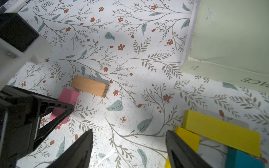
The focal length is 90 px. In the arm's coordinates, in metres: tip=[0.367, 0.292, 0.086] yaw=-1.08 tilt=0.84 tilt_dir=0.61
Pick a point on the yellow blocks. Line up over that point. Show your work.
Yellow blocks: at (221, 131)
Going straight down, the gripper lands at: (136, 130)
Gap right in the image ≈ 0.122 m
Gap up in the image ≈ 0.002 m
Image right, in the arm's axes = (cos(yaw), sin(yaw)) = (cos(-1.08), sin(-1.08)) = (0.471, -0.882)
Image up, in the arm's axes = (-sin(yaw), cos(yaw)) = (0.882, 0.471)
Move = gap right × image right + gap up × image up = 0.122 × (0.471, -0.882) + 0.002 × (0.882, 0.471) = (0.059, -0.107) m
New position = tip + move = (0.367, 0.292) + (0.059, -0.107) = (0.426, 0.185) m
Distance to move = √(0.059² + (-0.107)²) = 0.122 m
Lined up already (within 0.02 m)? 0.122 ≥ 0.02, so no
